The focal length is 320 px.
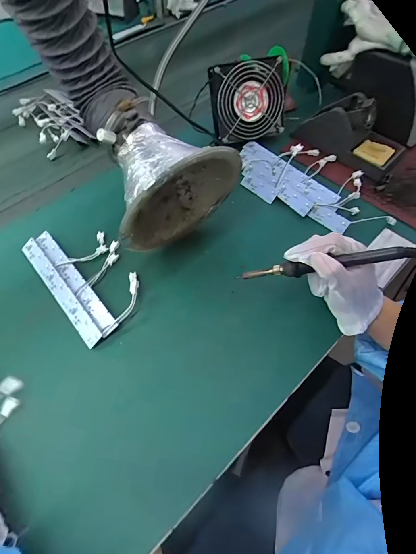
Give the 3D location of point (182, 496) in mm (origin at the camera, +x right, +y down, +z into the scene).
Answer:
(-30, 257, 375)

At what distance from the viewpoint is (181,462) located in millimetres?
393

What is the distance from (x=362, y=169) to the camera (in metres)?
0.54

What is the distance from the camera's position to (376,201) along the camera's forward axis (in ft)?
1.70

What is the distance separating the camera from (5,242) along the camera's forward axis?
18.69 inches

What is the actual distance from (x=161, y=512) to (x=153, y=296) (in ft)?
0.82

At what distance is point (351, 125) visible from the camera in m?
0.53

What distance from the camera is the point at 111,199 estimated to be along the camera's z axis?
0.49m

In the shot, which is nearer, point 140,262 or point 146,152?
point 146,152

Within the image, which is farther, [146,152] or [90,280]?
[90,280]

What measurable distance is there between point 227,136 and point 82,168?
26.3 centimetres

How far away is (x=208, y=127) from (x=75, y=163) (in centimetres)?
26.7

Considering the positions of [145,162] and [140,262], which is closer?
[145,162]

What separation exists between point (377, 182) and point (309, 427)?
0.43m

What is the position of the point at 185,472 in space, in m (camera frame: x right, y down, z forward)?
(-0.028, 0.239, 0.389)

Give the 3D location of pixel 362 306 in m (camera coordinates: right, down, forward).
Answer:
(0.174, 0.033, 0.360)

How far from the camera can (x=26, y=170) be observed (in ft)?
1.84

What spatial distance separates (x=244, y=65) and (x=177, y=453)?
578 mm

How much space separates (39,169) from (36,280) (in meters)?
0.24

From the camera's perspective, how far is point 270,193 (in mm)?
516

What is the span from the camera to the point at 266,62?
1.719ft

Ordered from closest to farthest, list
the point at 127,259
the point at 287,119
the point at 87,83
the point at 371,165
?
the point at 87,83
the point at 127,259
the point at 371,165
the point at 287,119

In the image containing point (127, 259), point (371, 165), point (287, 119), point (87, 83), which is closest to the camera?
point (87, 83)
